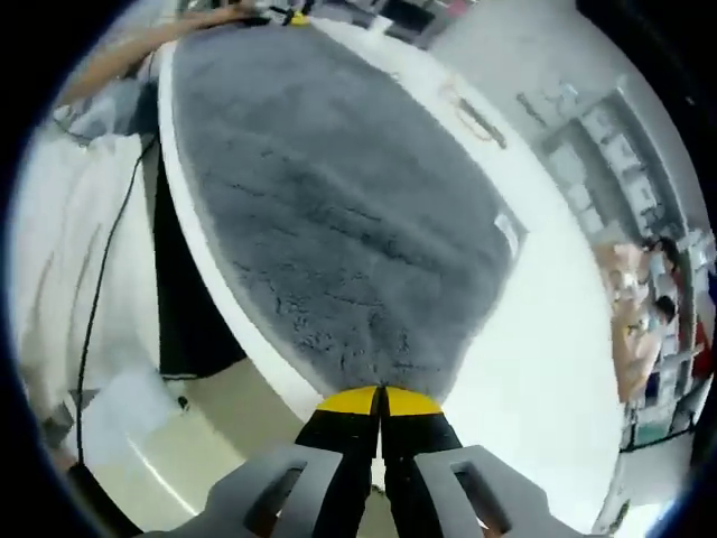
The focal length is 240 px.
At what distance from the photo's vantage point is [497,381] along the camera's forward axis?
0.162m

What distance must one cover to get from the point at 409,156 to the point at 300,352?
0.196 m

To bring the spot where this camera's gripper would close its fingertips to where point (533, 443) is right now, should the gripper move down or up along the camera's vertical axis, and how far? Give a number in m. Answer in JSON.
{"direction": "down", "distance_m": 0.118}

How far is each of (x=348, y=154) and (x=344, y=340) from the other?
14.0 centimetres

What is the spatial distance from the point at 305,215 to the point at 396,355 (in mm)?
96

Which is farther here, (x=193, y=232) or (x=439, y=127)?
(x=439, y=127)

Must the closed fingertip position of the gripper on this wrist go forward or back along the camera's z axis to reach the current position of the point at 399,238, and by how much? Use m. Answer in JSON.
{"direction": "forward", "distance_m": 0.029}

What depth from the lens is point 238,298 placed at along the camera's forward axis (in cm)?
10.5

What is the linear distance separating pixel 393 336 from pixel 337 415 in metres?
0.060

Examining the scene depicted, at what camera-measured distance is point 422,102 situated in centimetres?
31.3

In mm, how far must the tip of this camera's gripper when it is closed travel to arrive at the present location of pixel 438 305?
57

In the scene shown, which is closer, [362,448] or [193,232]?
[362,448]

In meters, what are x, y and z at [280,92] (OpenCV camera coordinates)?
(-0.092, -0.187, 0.168)

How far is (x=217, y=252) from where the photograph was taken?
0.106 metres

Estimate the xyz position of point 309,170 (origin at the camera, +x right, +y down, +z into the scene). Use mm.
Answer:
(-43, -74, 146)

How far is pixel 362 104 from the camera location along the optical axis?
0.698ft

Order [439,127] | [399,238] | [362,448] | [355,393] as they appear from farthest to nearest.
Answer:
1. [439,127]
2. [399,238]
3. [355,393]
4. [362,448]

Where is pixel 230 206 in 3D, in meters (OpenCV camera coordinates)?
(-0.082, -0.042, 0.114)

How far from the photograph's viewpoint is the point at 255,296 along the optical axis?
0.107 metres

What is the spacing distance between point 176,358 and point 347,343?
0.797ft

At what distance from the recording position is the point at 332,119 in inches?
7.06

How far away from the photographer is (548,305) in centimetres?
25.0

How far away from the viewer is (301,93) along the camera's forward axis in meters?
0.179

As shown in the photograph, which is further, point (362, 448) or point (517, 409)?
point (517, 409)

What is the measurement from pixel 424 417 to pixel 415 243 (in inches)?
4.48

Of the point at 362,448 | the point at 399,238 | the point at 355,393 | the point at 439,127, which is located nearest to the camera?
the point at 362,448

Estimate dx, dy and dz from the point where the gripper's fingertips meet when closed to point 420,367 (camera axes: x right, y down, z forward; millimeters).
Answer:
(17, -4, 5)
